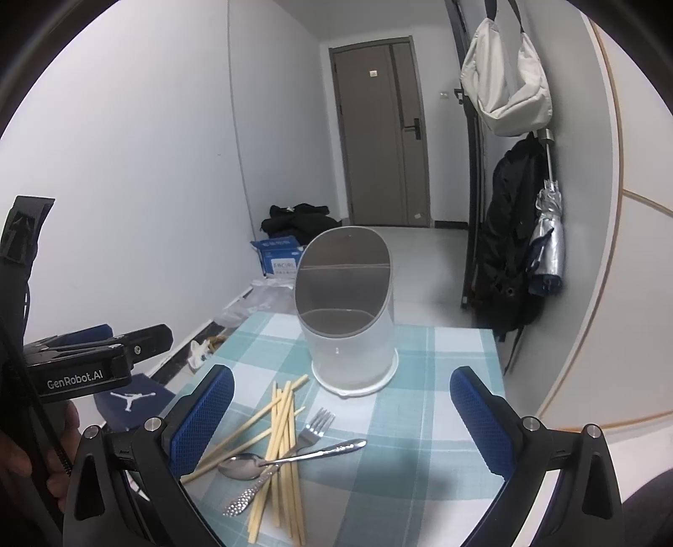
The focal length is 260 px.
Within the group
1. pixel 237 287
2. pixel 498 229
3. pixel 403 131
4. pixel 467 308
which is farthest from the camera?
pixel 403 131

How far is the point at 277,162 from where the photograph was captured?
5.057ft

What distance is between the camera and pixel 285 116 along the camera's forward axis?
1532mm

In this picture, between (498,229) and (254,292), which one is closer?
(498,229)

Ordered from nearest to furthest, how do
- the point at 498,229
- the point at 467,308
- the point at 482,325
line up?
1. the point at 498,229
2. the point at 482,325
3. the point at 467,308

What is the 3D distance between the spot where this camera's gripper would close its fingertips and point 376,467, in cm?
17.1

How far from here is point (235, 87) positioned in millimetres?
1025

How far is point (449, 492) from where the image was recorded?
0.586 feet

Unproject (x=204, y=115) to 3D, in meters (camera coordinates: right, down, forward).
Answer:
(-0.672, -0.851, 0.902)

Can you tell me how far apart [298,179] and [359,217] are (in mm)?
1002

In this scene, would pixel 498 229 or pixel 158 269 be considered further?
pixel 158 269

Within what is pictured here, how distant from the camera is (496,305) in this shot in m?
0.51

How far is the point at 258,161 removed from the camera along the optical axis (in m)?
1.36

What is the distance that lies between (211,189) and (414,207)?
1.93m

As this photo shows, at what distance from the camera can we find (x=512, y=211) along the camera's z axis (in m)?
0.42

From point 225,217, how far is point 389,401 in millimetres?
1225

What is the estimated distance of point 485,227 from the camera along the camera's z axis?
0.49 meters

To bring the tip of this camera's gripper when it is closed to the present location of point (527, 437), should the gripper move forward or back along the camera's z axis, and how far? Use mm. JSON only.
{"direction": "back", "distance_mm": 75}

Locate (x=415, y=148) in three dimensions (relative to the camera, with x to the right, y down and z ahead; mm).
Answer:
(674, -1350, 2109)

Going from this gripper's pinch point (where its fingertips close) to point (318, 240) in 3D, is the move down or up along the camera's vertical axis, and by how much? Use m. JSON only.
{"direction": "up", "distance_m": 0.101}

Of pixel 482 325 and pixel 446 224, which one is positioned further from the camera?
pixel 446 224

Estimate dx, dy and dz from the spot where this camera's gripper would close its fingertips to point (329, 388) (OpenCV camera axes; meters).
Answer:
(-0.019, 0.083, 0.179)

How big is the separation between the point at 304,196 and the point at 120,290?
1.54 meters

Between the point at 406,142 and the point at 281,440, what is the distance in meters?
2.53

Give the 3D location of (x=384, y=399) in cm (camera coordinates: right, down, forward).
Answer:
(5.0, 13.1, 29.6)

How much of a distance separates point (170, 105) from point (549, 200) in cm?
134.9

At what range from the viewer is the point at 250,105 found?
1.18 meters
